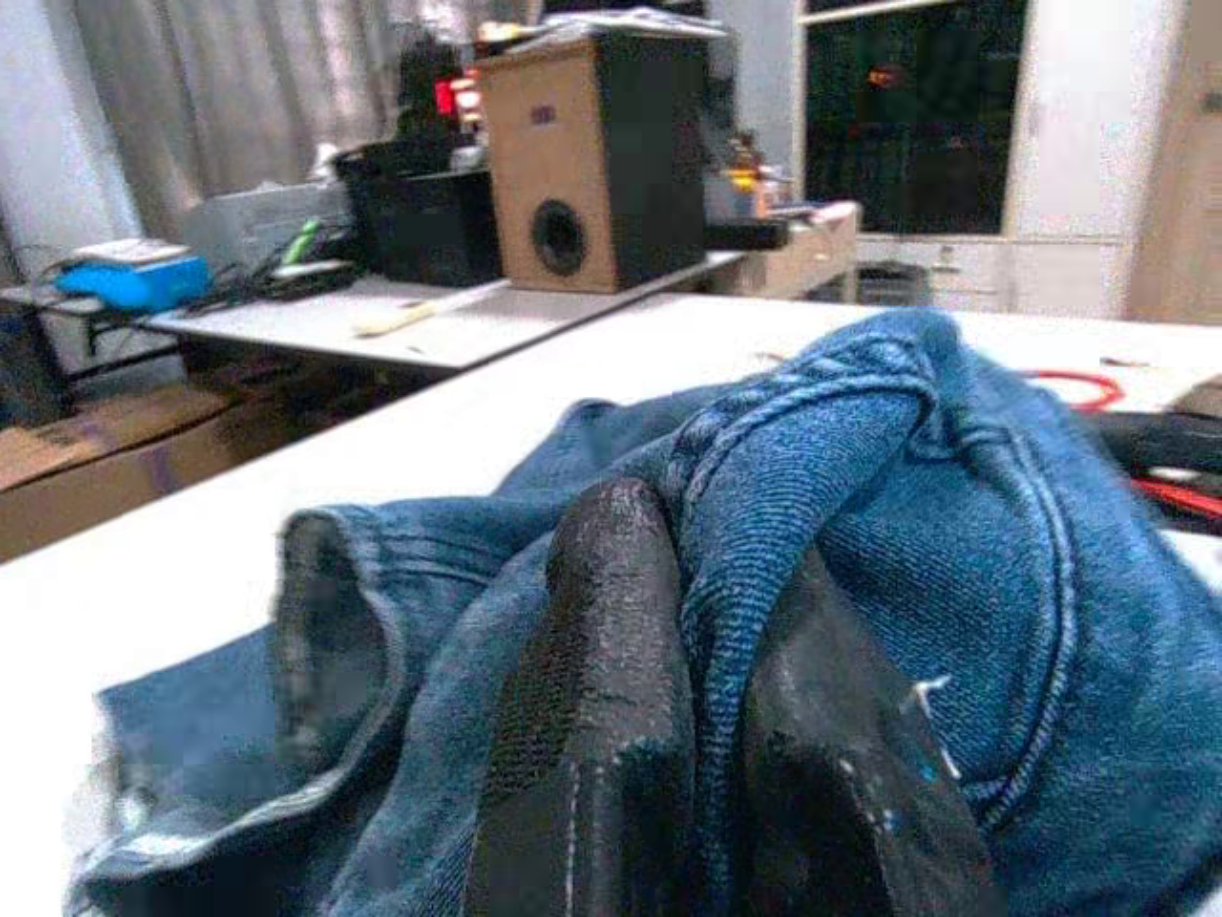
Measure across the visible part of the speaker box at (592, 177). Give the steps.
Physical size ≈ 31.6 cm
Opposite edges: (592, 37), (592, 291)
Size in pixels = 291 - 37 = 254 px
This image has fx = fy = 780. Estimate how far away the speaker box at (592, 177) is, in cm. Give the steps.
Distance = focal length × physical size / size in pixels = 780 × 31.6 / 254 = 97.0 cm
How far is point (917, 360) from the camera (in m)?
0.088
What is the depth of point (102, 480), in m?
1.053
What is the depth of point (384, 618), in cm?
16.6
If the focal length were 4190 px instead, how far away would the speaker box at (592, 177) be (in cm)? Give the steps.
Distance = focal length × physical size / size in pixels = 4190 × 31.6 / 254 = 521.3 cm
